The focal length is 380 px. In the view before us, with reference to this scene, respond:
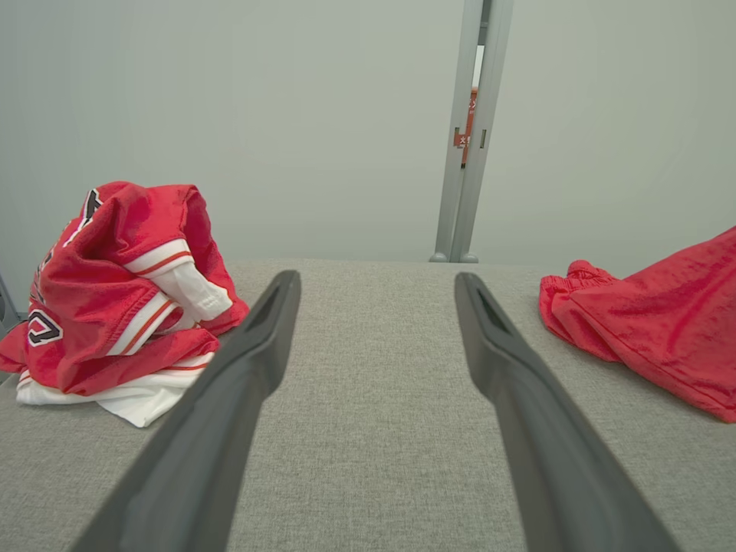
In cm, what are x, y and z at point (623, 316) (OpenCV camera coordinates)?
(20.1, 3.2, 29.3)

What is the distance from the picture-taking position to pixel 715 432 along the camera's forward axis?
0.840ft

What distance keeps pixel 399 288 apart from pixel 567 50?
0.565 m

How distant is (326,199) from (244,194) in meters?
0.162

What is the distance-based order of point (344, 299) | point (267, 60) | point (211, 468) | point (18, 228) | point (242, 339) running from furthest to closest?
point (18, 228), point (267, 60), point (344, 299), point (242, 339), point (211, 468)

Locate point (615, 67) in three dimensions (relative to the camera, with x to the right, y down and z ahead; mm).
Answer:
(448, -377, 652)

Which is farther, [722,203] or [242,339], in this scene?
[722,203]

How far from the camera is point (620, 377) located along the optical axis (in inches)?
11.81

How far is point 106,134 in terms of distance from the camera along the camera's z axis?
26.59 inches

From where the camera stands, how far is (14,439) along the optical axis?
247mm

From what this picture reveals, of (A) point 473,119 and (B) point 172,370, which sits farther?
(A) point 473,119

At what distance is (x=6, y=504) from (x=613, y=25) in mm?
951

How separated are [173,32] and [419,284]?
599mm

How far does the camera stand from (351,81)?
25.69 inches

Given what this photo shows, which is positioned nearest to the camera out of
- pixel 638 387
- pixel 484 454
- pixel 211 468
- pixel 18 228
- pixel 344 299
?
pixel 211 468

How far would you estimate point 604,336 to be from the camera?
0.295 meters

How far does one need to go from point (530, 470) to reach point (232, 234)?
792 millimetres

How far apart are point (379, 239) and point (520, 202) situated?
0.300 meters

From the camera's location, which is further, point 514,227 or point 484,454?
point 514,227

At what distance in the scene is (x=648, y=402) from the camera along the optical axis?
0.279m

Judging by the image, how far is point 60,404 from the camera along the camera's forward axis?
27.2 cm

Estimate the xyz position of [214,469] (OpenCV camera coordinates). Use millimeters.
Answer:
(-25, 32, 62)

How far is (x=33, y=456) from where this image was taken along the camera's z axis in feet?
0.769
